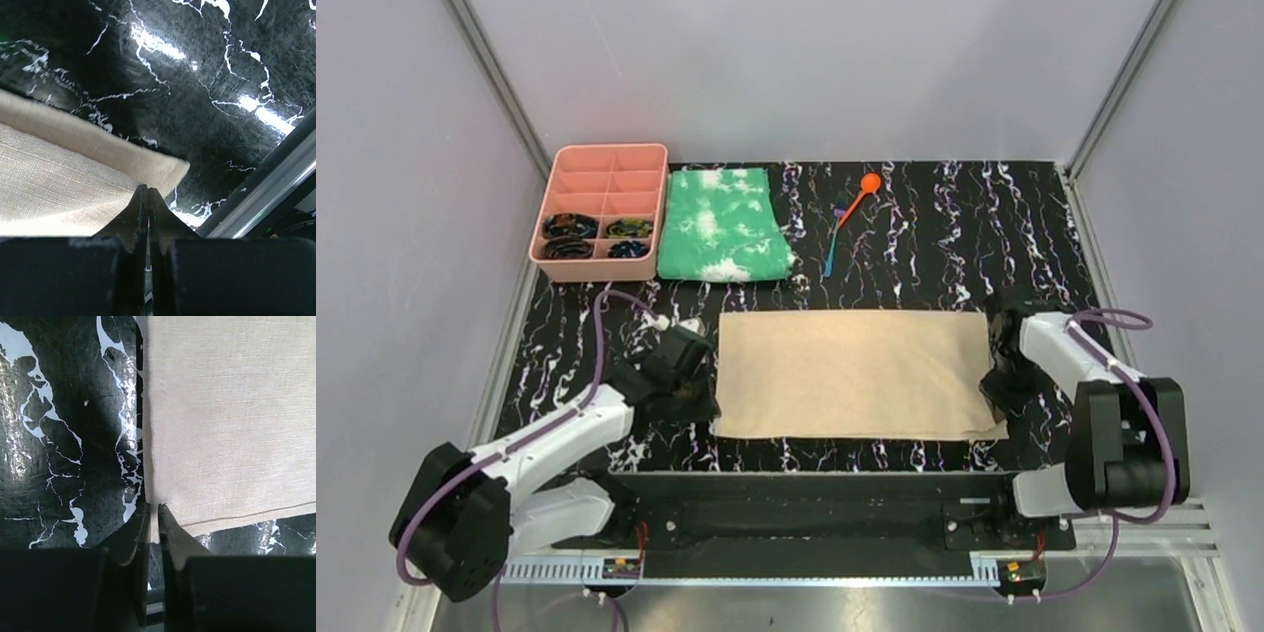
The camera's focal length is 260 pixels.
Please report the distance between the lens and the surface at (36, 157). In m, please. ~0.138 m
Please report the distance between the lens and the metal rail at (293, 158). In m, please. ~0.214 m
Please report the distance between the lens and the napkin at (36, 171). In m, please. ~0.141 m
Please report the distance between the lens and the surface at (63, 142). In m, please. ~0.140 m
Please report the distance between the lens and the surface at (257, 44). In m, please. ~0.135 m
